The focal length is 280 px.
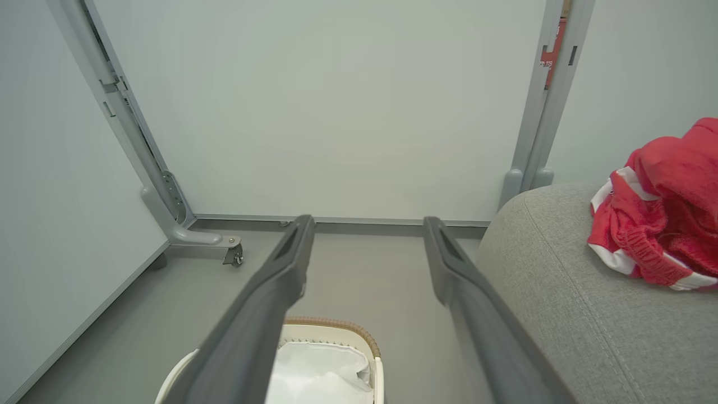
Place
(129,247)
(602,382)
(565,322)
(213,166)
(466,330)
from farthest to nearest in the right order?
(213,166) → (129,247) → (565,322) → (602,382) → (466,330)

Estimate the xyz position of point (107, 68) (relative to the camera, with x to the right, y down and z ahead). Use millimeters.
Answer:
(-606, -369, 629)

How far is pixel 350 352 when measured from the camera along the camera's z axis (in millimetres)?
478

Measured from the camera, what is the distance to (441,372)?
20.70 inches

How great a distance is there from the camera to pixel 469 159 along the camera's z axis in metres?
0.674

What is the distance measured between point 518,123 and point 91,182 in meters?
0.966

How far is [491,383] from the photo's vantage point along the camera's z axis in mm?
57

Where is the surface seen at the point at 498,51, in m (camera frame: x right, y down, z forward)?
(0.275, -0.340, 0.538)

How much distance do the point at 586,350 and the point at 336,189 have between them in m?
0.645

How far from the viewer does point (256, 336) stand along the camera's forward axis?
67mm

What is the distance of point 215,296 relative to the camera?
741 millimetres

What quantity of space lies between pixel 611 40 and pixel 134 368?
1.178 m

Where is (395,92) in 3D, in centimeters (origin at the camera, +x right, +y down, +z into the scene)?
(7.9, -28.9, 61.3)

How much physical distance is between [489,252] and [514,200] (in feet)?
0.303

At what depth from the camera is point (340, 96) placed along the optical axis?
0.635 m

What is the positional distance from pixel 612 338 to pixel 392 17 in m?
0.605

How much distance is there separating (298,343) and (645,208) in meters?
0.513

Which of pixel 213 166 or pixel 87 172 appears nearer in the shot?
pixel 87 172

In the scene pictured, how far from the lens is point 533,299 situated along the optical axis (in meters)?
0.304

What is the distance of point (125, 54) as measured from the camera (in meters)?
0.645

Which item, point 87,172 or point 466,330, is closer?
point 466,330

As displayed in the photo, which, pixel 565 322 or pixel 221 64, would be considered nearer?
pixel 565 322

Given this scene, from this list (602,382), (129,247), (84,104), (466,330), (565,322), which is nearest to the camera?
(466,330)
